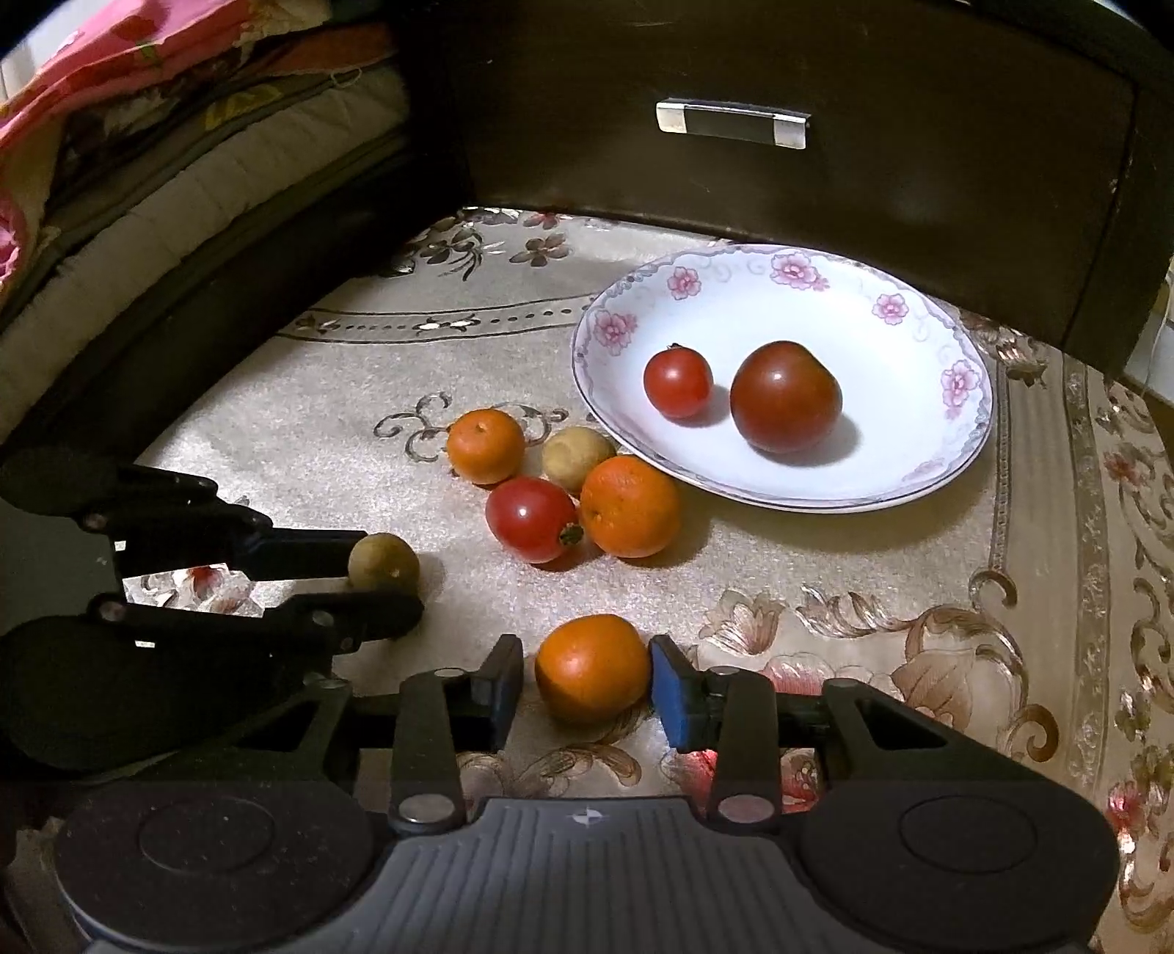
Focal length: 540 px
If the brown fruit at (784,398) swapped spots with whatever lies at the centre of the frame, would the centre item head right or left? right
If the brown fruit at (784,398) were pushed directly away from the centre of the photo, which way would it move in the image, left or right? right
